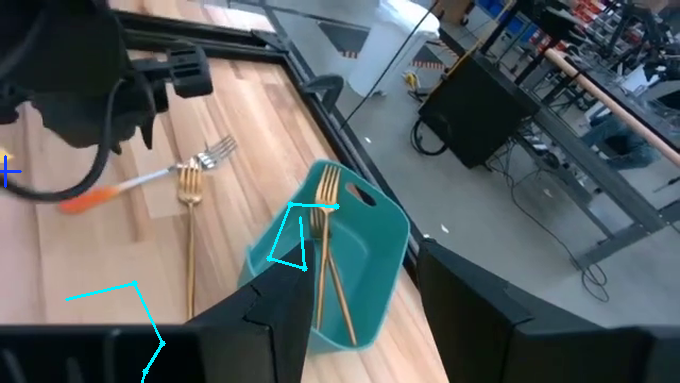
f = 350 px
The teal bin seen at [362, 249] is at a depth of 47 centimeters.
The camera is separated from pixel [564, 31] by 257 centimeters.
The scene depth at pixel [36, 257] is 30 centimeters.
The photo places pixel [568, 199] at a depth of 297 centimeters.
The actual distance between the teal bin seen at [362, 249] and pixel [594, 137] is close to 279 centimeters.
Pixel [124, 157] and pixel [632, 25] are 338 centimeters apart.
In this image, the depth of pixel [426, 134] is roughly 251 centimeters.
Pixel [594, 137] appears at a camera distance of 250 centimeters.
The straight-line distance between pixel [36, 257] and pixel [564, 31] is 326 centimeters.
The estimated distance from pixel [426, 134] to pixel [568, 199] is 152 centimeters.
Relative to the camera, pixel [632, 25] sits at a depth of 248 centimeters.
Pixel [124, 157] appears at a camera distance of 40 centimeters.
